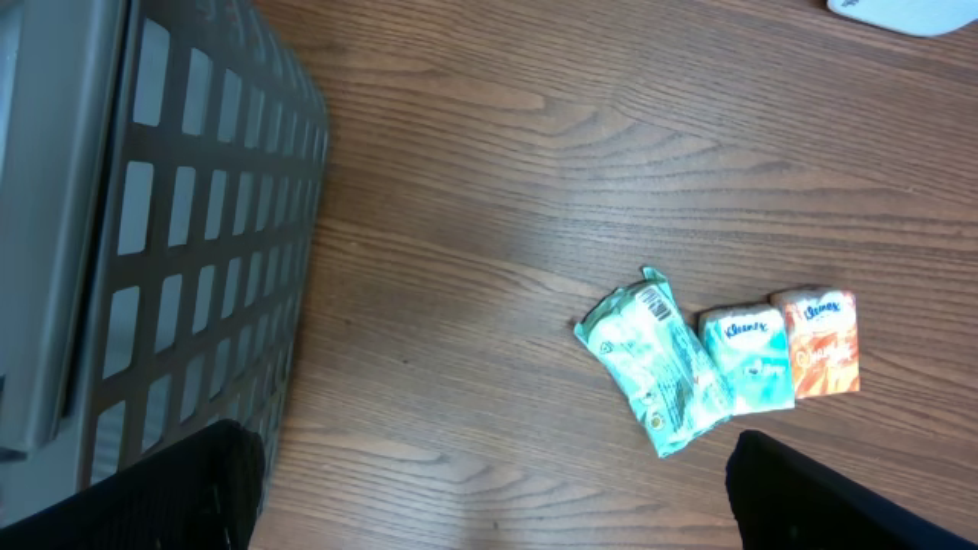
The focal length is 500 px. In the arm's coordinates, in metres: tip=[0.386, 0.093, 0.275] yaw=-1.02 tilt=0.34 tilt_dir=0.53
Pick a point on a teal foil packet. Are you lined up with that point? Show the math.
Teal foil packet: pixel (633, 330)
Where the gripper would land: (488, 277)
Error right in the image ≈ 0.104 m
Error up in the image ≈ -0.035 m
Image right, in the arm's axes = (cos(yaw), sin(yaw)) = (cos(-1.02), sin(-1.02)) = (0.523, -0.852)
Image up, in the arm's axes = (-sin(yaw), cos(yaw)) = (0.852, 0.523)
Move = error right × image right + error up × image up = 0.104 × (0.523, -0.852) + (-0.035) × (0.852, 0.523) = (0.025, -0.107) m
New position = tip + move = (0.386, 0.093) + (0.025, -0.107) = (0.411, -0.014) m
Length of the move = √(0.025² + (-0.107)²) = 0.110 m
Lined up (within 0.02 m)? 0.110 ≥ 0.02, so no
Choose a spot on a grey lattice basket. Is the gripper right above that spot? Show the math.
Grey lattice basket: pixel (188, 275)
Where the gripper would land: (488, 277)
Error right in the image ≈ -0.104 m
Error up in the image ≈ 0.024 m
Image right, in the arm's axes = (cos(yaw), sin(yaw)) = (cos(-1.02), sin(-1.02)) = (0.523, -0.852)
Image up, in the arm's axes = (-sin(yaw), cos(yaw)) = (0.852, 0.523)
Move = error right × image right + error up × image up = -0.104 × (0.523, -0.852) + 0.024 × (0.852, 0.523) = (-0.034, 0.101) m
New position = tip + move = (0.386, 0.093) + (-0.034, 0.101) = (0.352, 0.194) m
Length of the move = √((-0.034)² + 0.101²) = 0.107 m
Lined up (within 0.02 m)? 0.107 ≥ 0.02, so no
